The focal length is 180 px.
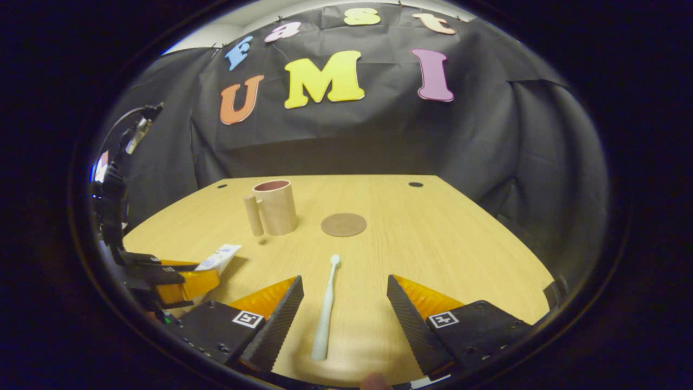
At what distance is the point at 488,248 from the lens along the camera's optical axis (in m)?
0.225

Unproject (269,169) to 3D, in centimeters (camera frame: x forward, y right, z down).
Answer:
(78.3, -38.4, -17.2)

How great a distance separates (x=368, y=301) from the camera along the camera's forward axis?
0.171m

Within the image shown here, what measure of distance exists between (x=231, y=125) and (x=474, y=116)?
119.7 cm

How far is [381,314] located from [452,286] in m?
0.103

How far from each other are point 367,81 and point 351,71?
9.3 cm

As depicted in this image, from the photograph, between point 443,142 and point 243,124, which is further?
point 243,124

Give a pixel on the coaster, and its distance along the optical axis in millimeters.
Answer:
(344, 225), 351 millimeters

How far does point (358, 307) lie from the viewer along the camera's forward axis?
0.163 metres

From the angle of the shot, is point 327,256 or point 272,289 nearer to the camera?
point 272,289

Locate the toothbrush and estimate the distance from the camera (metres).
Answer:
(326, 308), 0.157 metres

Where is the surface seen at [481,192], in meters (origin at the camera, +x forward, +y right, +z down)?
(0.615, 0.597, -0.044)

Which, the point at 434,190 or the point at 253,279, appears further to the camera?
the point at 434,190

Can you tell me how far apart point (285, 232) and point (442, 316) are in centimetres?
30.9

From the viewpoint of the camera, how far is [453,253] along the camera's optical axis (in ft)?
0.766

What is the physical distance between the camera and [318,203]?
18.33 inches

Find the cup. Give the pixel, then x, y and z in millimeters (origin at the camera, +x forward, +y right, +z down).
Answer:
[273,209], at (296, -135, 18)

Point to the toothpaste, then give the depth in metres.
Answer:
(218, 259), 0.188 metres

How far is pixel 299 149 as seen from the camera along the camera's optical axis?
722 mm

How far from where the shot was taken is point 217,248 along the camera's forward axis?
0.254m

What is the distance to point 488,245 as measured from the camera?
9.13 inches
